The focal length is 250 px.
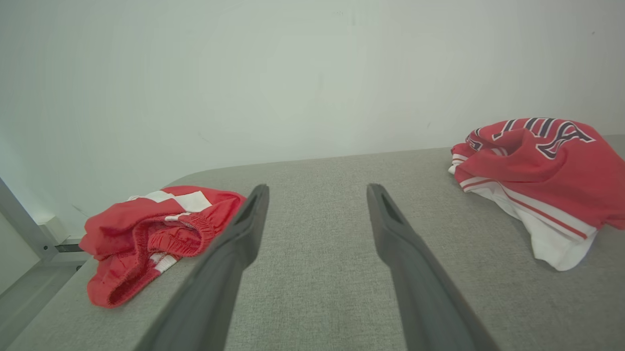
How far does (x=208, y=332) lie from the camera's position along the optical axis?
5.6cm

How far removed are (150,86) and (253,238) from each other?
673 millimetres

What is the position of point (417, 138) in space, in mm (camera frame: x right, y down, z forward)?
(278, -98, 637)

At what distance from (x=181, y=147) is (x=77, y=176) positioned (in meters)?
0.350

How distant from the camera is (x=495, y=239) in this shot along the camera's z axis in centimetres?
24.2

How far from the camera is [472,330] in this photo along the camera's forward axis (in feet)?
0.166

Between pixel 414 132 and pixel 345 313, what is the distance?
545mm

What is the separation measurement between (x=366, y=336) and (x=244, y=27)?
1.993 ft

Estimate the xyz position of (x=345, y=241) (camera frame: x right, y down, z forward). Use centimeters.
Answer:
(3.6, 7.3, 26.2)

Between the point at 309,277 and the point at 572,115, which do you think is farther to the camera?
the point at 572,115

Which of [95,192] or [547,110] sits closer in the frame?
[547,110]

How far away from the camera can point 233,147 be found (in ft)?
2.139

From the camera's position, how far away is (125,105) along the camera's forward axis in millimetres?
609

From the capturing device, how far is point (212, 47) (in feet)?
1.822

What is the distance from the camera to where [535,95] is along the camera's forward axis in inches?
23.10

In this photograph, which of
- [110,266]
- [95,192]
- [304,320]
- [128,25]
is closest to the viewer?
[304,320]

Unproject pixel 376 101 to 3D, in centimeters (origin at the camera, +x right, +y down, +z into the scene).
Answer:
(15.9, -18.3, 59.9)

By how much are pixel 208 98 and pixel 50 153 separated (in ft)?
1.670

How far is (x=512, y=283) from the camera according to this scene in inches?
7.93

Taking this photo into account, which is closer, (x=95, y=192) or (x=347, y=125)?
(x=347, y=125)

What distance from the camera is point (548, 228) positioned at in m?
0.226

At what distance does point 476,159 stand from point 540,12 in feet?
1.676

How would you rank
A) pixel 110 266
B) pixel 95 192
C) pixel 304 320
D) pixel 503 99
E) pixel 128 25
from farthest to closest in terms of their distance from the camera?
pixel 95 192 > pixel 503 99 > pixel 128 25 > pixel 110 266 > pixel 304 320
